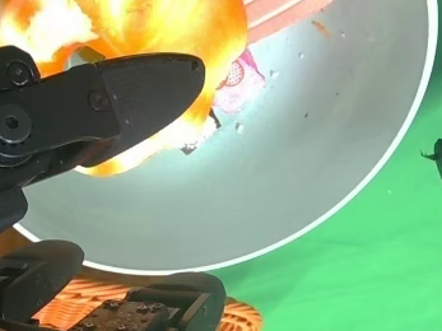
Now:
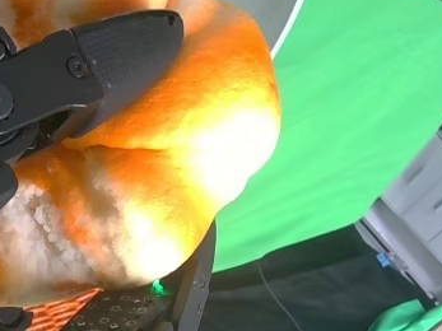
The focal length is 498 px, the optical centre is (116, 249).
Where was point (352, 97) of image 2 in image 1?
[405, 289]
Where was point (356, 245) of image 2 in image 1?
out of view
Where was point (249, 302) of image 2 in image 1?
out of view
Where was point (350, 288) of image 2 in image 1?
out of view
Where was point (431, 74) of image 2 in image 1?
out of view
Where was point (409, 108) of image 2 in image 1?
out of view
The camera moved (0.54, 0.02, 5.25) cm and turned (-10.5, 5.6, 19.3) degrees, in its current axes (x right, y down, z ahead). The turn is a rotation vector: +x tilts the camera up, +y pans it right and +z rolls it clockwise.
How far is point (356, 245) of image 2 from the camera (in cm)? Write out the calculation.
Same point in image 1: out of view, so can't triangulate
Depth ≈ 119.2 cm
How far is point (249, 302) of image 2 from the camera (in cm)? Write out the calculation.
Same point in image 1: out of view, so can't triangulate
Depth ≈ 106.5 cm
